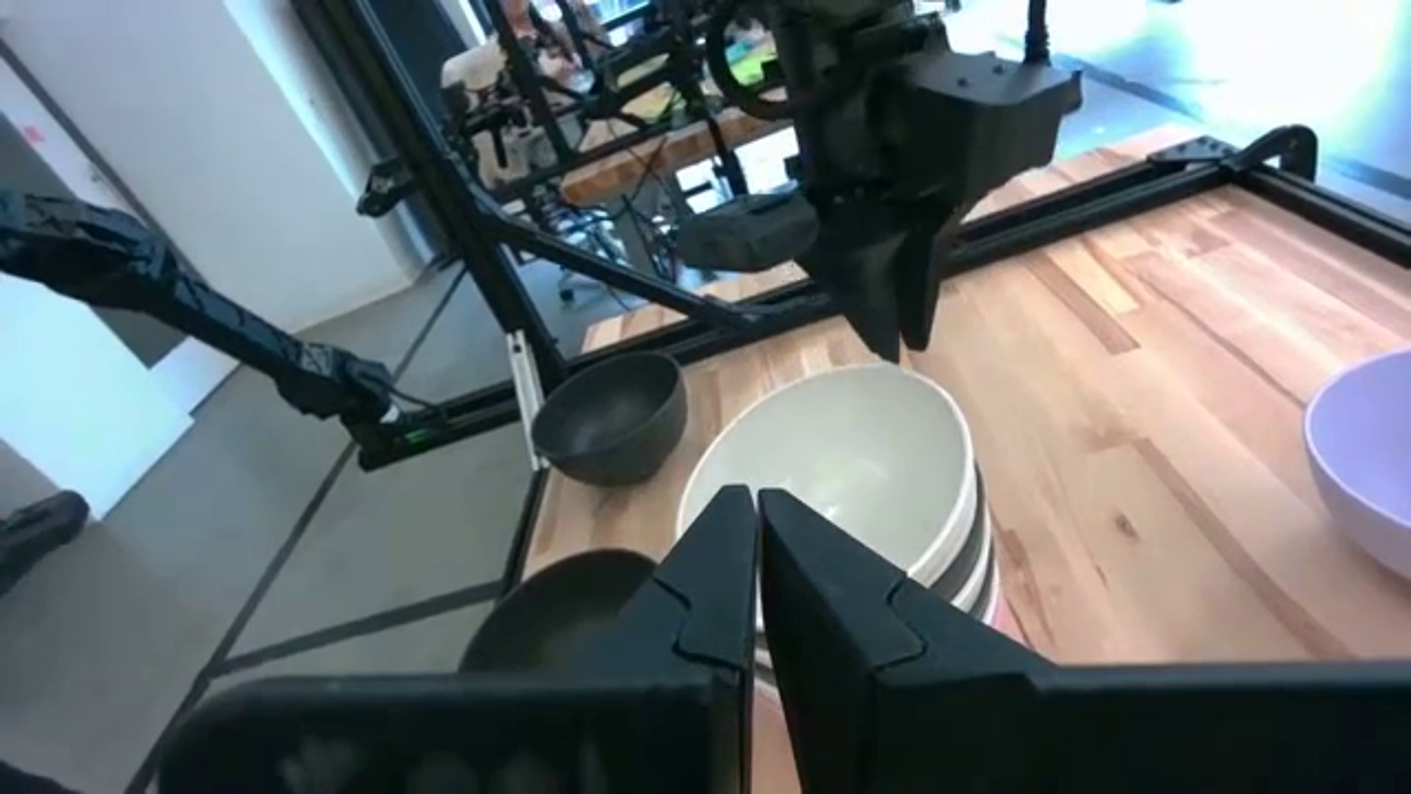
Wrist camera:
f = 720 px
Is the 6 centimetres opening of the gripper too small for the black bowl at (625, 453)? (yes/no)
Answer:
yes
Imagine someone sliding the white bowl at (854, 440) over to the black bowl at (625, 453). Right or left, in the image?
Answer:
left
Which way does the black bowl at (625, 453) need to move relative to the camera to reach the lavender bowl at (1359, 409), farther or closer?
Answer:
closer
